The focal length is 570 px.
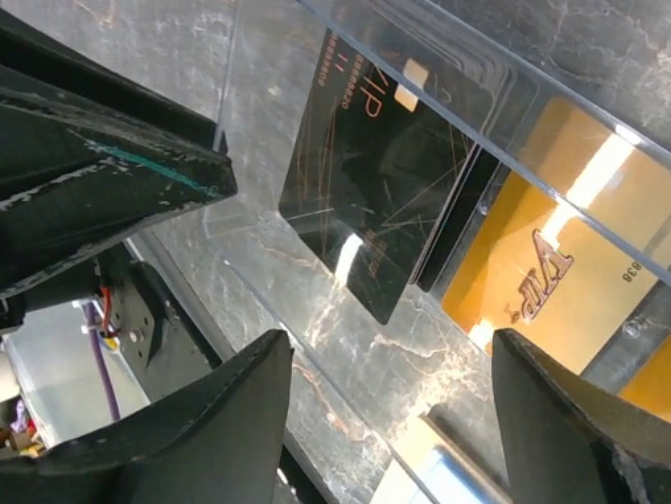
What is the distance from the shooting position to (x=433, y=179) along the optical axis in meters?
0.163

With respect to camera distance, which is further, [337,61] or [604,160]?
[337,61]

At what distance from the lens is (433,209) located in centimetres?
16.6

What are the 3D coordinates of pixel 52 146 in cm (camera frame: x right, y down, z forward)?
(-7.3, -2.7, 15.8)

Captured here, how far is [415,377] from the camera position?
23.6 centimetres

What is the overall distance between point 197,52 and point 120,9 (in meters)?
0.092

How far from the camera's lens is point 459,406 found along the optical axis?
0.723 feet

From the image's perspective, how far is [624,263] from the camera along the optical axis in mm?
155

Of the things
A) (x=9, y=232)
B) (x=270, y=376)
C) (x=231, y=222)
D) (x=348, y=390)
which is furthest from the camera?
(x=231, y=222)

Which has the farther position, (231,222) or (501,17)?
(231,222)

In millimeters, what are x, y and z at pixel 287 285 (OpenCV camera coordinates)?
(-24, 17, 295)

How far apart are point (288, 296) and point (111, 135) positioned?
0.493ft

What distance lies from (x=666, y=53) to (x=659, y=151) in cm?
2.4

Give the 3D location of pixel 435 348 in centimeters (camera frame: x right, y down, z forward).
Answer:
(4.0, 3.9, 22.3)

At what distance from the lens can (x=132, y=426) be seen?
8.6 centimetres

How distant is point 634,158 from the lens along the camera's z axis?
5.81 inches

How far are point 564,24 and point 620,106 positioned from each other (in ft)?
0.093

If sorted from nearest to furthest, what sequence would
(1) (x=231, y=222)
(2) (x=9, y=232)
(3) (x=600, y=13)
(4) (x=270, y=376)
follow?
(4) (x=270, y=376) < (3) (x=600, y=13) < (2) (x=9, y=232) < (1) (x=231, y=222)

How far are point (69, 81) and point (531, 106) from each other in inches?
5.21

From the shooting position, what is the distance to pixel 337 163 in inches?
7.56

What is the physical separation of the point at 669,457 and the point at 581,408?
2.3 centimetres

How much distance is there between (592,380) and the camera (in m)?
0.172

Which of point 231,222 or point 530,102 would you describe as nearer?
point 530,102
